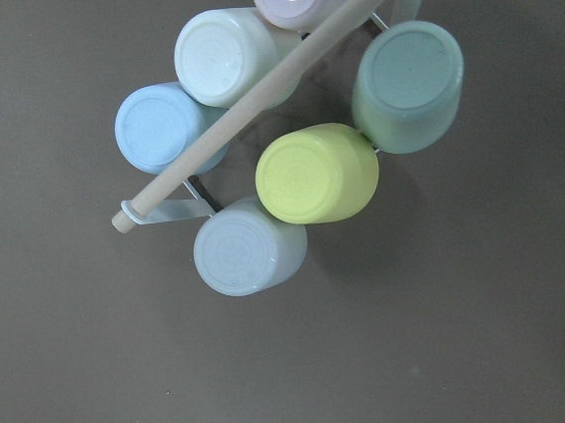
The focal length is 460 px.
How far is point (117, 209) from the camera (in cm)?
48.7
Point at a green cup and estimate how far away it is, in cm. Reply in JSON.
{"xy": [407, 85], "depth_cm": 26.2}
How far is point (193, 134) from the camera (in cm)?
30.2
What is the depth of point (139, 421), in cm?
50.6
